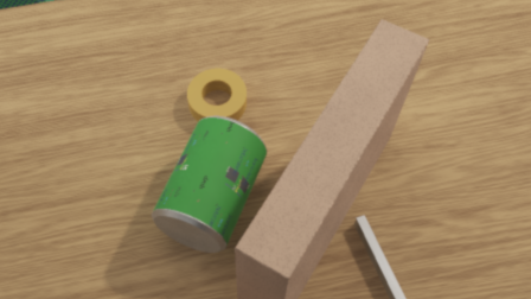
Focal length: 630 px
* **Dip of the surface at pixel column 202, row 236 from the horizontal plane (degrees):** 89
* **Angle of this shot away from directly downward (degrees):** 29
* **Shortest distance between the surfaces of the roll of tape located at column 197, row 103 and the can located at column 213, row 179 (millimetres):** 22
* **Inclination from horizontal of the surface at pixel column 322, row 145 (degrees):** 0
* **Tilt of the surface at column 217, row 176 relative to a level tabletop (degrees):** 17
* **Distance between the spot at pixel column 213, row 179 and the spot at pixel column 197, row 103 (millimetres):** 128
